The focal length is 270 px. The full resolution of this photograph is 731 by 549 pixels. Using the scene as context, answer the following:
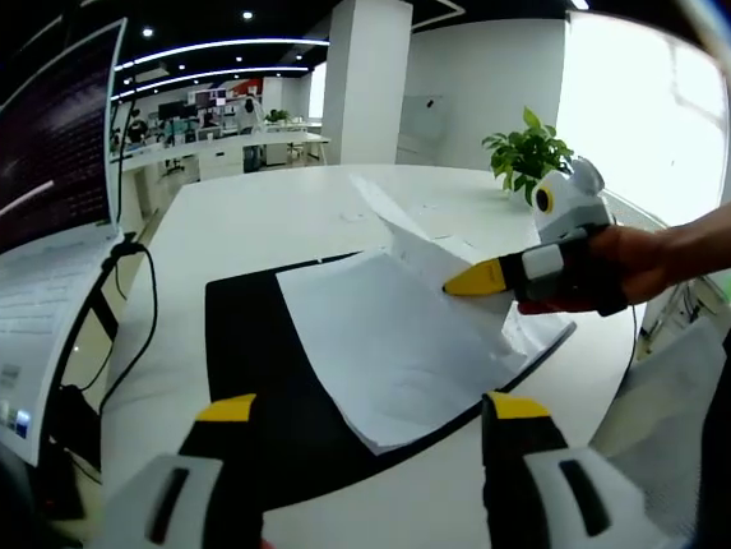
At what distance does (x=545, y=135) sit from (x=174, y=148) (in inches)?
124.51

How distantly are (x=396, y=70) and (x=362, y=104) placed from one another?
0.586 m

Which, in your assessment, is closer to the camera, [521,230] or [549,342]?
[549,342]

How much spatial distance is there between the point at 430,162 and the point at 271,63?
5407 millimetres

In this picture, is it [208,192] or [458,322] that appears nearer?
[458,322]

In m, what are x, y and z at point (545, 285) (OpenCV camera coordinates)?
(0.145, 0.009, 0.183)

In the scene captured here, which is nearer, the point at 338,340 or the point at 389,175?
the point at 338,340

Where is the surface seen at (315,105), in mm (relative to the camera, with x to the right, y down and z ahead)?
(-1273, -4247, 5727)

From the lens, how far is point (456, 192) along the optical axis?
0.898m

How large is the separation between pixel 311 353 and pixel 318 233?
0.296 metres

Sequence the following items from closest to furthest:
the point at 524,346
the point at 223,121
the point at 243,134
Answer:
1. the point at 524,346
2. the point at 243,134
3. the point at 223,121

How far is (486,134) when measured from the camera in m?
2.406

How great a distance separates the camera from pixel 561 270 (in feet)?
0.552

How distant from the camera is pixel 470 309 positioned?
21.5 centimetres

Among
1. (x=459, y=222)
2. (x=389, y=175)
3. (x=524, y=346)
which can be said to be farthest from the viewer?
(x=389, y=175)

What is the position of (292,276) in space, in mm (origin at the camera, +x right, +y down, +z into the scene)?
(-107, 3, 385)

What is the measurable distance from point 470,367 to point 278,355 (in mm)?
205

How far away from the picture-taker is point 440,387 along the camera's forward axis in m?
0.242

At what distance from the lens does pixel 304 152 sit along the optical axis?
4671 mm

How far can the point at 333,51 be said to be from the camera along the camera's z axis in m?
2.290

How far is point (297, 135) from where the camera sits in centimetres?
241.8

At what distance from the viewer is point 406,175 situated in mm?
1030

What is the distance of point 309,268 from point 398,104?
2995mm
